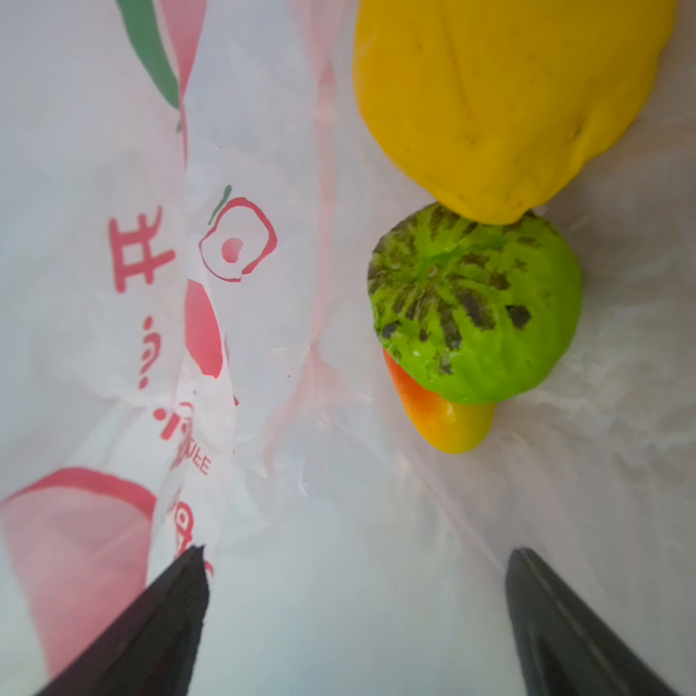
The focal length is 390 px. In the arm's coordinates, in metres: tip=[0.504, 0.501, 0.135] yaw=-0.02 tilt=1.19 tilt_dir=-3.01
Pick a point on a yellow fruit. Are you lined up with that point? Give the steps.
Yellow fruit: at (500, 90)
Spot straight below the gripper: (660, 433)
Error right in the image ≈ -0.037 m
Error up in the image ≈ 0.090 m
Image right, in the arm's axes = (cos(yaw), sin(yaw)) = (cos(-0.02), sin(-0.02)) = (1.000, -0.020)
Image up, in the arm's axes = (-sin(yaw), cos(yaw)) = (0.020, 1.000)
Move = error right × image right + error up × image up = -0.037 × (1.000, -0.020) + 0.090 × (0.020, 1.000) = (-0.035, 0.091) m
New position = tip + move = (0.504, 0.501) + (-0.035, 0.091) = (0.469, 0.592) m
Length of the move = √((-0.035)² + 0.091²) = 0.097 m
Lined up (within 0.02 m)? 0.097 ≥ 0.02, so no
